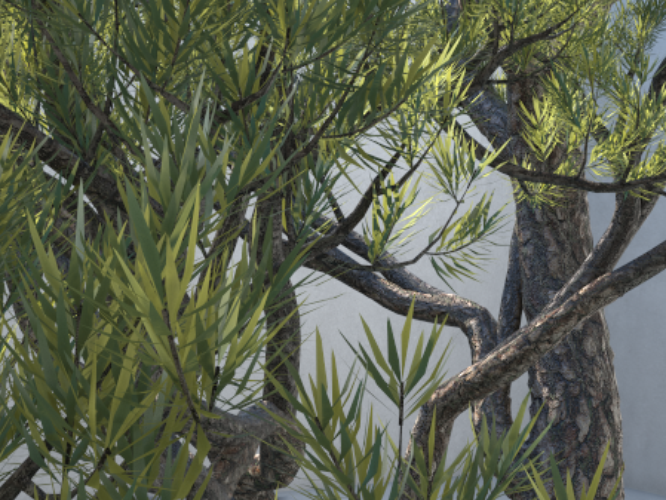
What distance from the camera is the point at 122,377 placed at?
0.25 meters

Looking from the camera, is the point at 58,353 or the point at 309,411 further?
the point at 309,411

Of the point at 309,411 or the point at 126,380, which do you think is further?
the point at 309,411

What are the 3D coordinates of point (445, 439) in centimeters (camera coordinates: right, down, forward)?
(15, 25, 169)

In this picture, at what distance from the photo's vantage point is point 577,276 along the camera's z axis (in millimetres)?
1527

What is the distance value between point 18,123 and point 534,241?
1.62 meters

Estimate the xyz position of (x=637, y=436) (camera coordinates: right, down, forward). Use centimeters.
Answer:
(137, 84, 581)

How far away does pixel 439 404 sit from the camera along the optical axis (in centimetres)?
166

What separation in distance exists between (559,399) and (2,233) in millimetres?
1707

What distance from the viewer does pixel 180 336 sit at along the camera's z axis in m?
0.25

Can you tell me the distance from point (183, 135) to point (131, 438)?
105mm

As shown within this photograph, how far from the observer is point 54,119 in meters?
0.54

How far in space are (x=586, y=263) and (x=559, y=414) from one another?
0.50 metres

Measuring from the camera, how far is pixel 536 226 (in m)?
2.05

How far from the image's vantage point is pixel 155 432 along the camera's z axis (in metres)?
0.27

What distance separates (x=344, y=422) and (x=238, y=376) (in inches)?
192

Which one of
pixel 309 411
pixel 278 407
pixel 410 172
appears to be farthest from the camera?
pixel 278 407

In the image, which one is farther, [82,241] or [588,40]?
[588,40]

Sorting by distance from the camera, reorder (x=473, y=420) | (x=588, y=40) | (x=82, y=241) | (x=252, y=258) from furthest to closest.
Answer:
(x=473, y=420) > (x=588, y=40) > (x=252, y=258) > (x=82, y=241)

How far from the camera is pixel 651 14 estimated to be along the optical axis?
4.61 ft

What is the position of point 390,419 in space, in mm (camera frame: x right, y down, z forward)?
(250, 729, 5639)

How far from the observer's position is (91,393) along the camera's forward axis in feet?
0.83

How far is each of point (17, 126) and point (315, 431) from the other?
0.78ft
